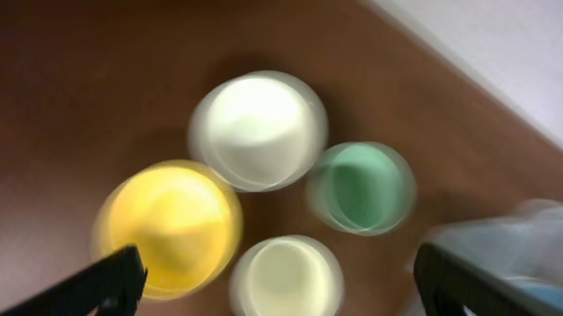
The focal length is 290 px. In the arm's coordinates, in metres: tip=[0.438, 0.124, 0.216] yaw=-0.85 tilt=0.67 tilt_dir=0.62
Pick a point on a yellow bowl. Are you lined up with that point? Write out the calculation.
Yellow bowl: at (171, 211)
Going straight down, the gripper lands at: (263, 232)
Offset right in the image ≈ -0.101 m
Offset up in the image ≈ 0.020 m
Image right, in the arm's axes = (cos(yaw), sin(yaw)) = (cos(-0.85), sin(-0.85)) = (0.660, -0.751)
Image up, in the arm's axes = (-sin(yaw), cos(yaw)) = (0.751, 0.660)
Move = offset right × image right + offset up × image up = -0.101 × (0.660, -0.751) + 0.020 × (0.751, 0.660) = (-0.052, 0.089) m
Goal = tip + move = (0.438, 0.124) + (-0.052, 0.089) = (0.386, 0.213) m
Length of the move = √((-0.052)² + 0.089²) = 0.103 m
Lined up (within 0.02 m)? 0.103 ≥ 0.02, so no
